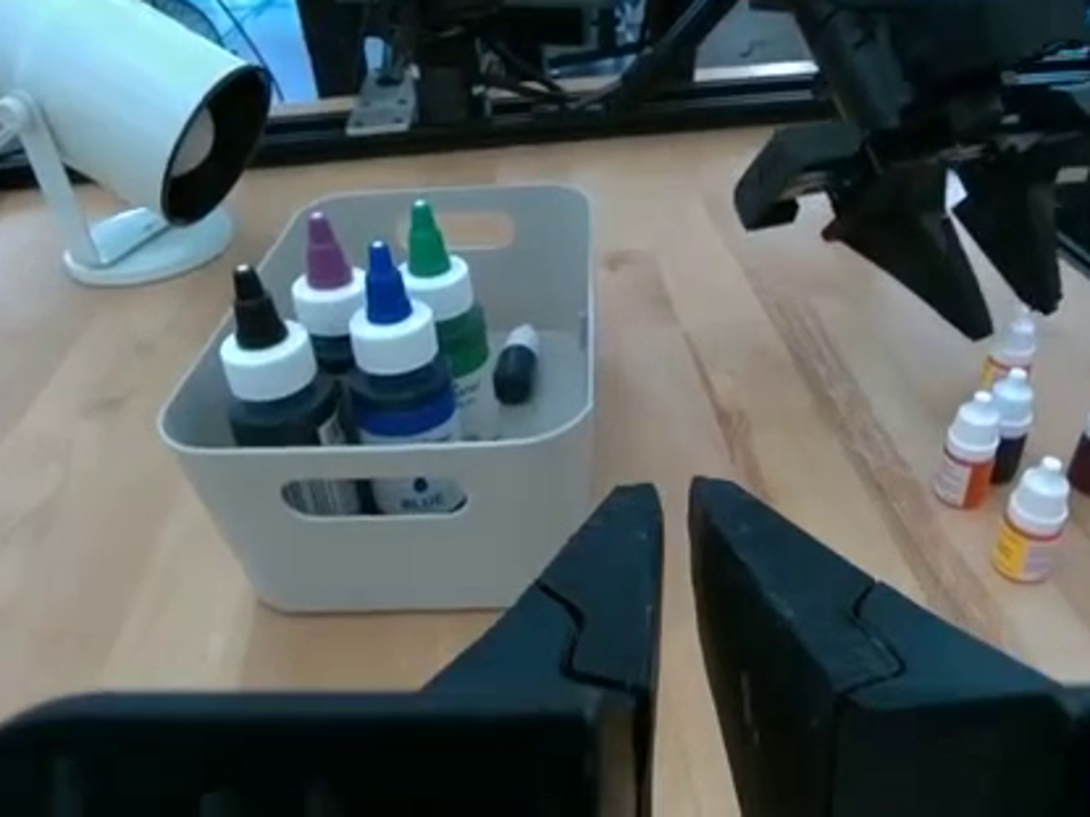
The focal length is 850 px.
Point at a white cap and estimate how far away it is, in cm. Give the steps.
Location: (269, 374)
Edges: (226, 373), (313, 352)
Apparent size = sqrt((313 - 226)^2 + (373 - 352)^2) = 89 px
Real size: about 2.7 cm
Depth = focal length * real size / apparent size = 850 * 2.7 / 89 = 25.8 cm
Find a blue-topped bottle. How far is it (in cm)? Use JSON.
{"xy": [403, 397], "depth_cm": 28.0}
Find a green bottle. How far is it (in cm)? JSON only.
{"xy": [437, 274], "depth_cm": 30.8}
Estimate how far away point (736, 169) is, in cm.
65.7
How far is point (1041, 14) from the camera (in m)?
0.310
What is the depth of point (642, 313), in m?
0.476
